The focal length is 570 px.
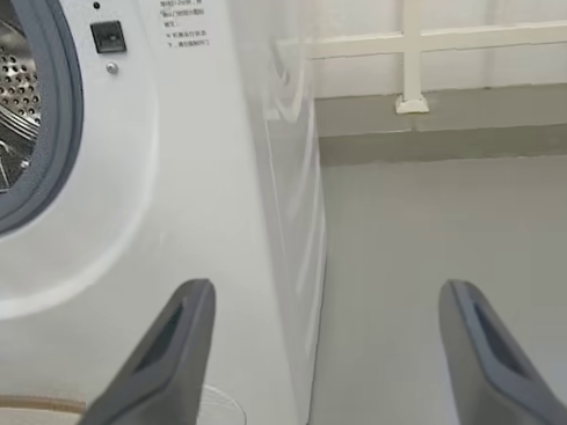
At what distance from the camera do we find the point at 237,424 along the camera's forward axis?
0.578 metres

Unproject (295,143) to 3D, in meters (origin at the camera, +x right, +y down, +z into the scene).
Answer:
(0.013, -0.074, 0.613)

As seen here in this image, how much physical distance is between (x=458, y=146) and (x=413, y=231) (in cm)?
27.9

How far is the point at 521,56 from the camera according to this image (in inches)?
49.42

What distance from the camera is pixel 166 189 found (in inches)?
17.17

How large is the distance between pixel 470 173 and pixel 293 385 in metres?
0.700

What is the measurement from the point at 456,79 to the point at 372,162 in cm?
32.2

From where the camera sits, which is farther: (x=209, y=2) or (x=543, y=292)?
(x=543, y=292)

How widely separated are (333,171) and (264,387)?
2.252ft

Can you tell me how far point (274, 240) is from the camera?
47.2 centimetres

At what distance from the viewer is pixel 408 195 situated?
1056mm

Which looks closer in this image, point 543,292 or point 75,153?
point 75,153

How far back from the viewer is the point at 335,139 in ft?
3.778

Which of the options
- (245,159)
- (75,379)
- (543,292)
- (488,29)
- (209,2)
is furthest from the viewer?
(488,29)

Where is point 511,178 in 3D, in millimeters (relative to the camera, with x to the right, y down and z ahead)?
(429, -63, 1054)

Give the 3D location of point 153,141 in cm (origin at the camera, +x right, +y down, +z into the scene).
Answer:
(-9.6, -5.3, 43.0)

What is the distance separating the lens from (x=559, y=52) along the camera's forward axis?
1.239 meters

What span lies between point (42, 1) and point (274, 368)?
354 mm

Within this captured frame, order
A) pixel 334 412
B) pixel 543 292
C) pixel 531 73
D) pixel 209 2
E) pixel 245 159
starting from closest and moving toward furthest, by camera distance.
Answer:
1. pixel 209 2
2. pixel 245 159
3. pixel 334 412
4. pixel 543 292
5. pixel 531 73

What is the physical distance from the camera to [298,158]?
2.061 ft

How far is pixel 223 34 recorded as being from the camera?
1.212ft

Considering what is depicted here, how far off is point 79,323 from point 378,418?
33.8 centimetres

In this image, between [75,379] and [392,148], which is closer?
[75,379]
